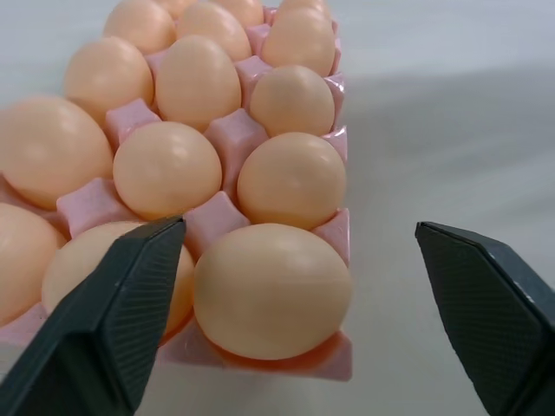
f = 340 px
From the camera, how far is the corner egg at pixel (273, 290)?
8.5 cm

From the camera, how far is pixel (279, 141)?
12.6 cm

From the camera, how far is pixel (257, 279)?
8.6 cm

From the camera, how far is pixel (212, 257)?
9.4 cm

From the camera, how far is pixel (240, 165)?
13.5 cm

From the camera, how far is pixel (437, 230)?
9.3 cm

